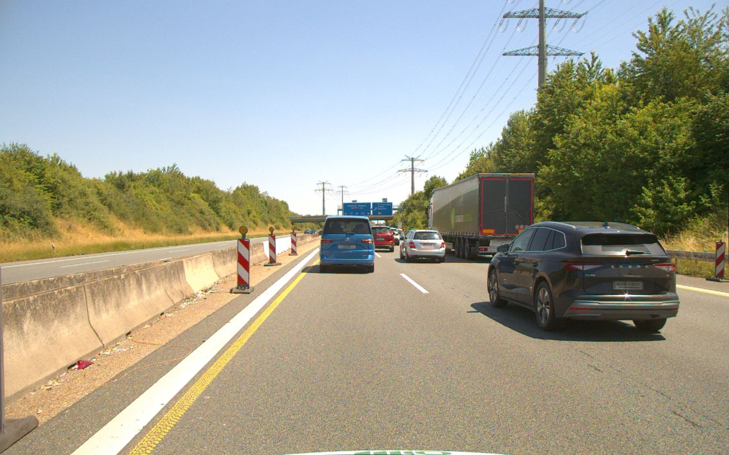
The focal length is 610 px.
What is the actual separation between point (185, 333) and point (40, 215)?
4739cm

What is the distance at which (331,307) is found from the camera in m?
11.6

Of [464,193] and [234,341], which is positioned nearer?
[234,341]

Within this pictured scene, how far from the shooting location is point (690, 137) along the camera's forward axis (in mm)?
33104

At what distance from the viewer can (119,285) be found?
28.8ft

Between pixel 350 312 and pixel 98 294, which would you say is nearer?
pixel 98 294

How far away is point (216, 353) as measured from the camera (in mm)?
7370

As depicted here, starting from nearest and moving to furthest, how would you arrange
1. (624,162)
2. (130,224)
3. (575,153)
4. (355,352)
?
(355,352) → (624,162) → (575,153) → (130,224)

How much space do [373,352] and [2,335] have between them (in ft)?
14.0

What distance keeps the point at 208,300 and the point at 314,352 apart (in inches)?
231

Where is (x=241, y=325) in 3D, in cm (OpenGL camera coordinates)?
(-197, -148, -936)

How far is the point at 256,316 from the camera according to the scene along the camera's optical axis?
406 inches

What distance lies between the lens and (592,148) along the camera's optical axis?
1445 inches

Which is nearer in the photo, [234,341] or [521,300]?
[234,341]

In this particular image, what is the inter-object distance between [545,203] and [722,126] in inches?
627

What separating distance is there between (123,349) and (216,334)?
4.44 feet

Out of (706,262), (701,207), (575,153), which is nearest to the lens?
(706,262)

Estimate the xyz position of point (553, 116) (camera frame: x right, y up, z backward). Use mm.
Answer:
(16152, 9074, -54180)

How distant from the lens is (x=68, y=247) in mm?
46745

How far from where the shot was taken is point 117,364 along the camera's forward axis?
676 centimetres

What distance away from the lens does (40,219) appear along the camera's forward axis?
4979 centimetres

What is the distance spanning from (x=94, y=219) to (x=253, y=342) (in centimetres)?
6344

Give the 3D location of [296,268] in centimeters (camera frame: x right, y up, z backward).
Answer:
(-270, -154, -2242)
